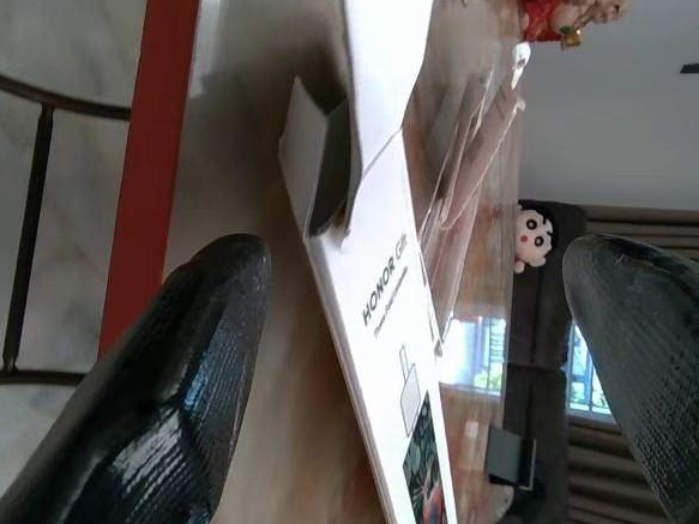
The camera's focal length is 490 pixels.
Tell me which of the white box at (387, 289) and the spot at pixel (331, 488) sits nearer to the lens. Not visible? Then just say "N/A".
the white box at (387, 289)
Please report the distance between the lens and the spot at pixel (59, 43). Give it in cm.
approximately 83.0 cm
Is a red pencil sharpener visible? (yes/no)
no
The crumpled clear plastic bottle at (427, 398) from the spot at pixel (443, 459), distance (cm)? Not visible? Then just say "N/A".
N/A
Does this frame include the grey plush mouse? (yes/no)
no
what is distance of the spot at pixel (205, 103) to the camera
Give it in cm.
approximately 11.3 cm
